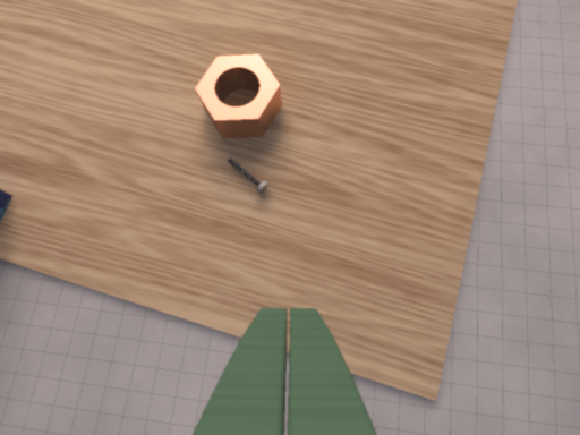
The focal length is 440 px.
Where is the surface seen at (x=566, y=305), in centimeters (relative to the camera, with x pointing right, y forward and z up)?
(13.2, 21.2, -4.2)

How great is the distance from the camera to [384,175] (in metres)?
0.234

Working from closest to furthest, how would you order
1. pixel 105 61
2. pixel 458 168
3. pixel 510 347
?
pixel 510 347 < pixel 458 168 < pixel 105 61

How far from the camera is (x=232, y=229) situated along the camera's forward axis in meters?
0.229

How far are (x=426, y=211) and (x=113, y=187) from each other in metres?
0.166

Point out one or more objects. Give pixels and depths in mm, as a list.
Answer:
- bolt [249, 177]: 232 mm
- nut [240, 78]: 244 mm

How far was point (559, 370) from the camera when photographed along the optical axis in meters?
0.203

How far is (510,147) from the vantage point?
0.237m

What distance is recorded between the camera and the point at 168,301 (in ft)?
0.721

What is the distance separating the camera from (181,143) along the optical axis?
9.67 inches

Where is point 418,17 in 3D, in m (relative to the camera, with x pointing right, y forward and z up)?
(0.076, 0.262, 0.118)

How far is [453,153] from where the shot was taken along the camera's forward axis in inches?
9.27

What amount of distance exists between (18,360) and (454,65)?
0.278 m

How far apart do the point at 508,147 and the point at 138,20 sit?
0.228m

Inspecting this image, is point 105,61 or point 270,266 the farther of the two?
point 105,61

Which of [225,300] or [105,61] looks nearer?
[225,300]

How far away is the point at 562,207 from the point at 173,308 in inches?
7.98

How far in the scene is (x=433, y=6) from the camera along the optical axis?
0.264 m
